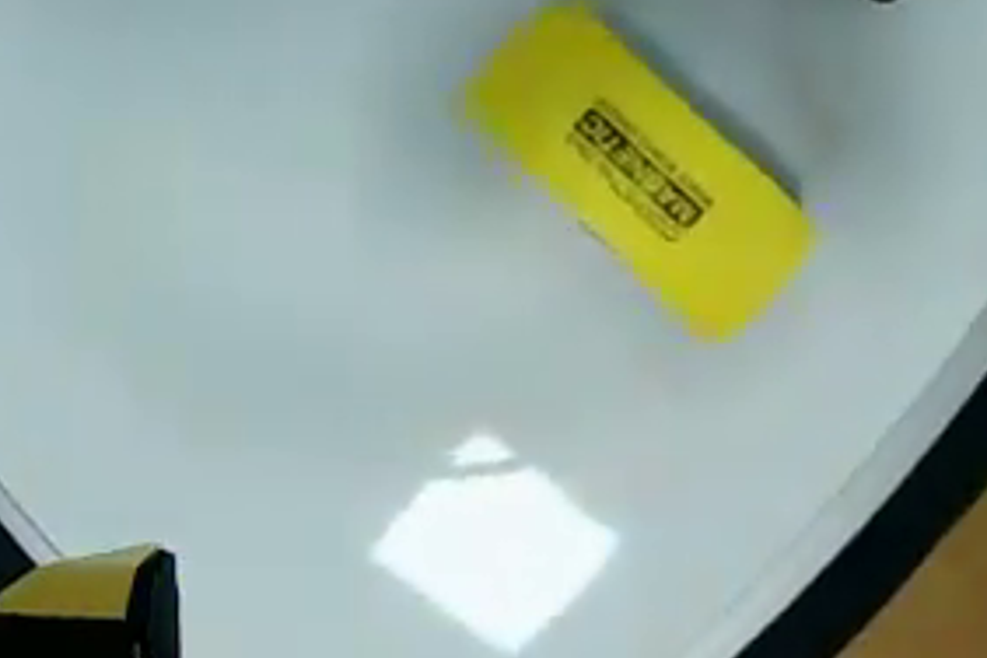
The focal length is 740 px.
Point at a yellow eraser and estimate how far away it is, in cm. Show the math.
Pixel: (565, 99)
Opposite edges: (509, 41), (773, 292)
Apparent size = √((773 - 509)² + (292 - 41)²) = 364 px
True size ≈ 11.1 cm
Depth = focal length · true size / apparent size = 740 · 11.1 / 364 = 22.6 cm
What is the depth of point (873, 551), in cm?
24.8
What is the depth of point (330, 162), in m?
0.24
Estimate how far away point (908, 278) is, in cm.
24.5
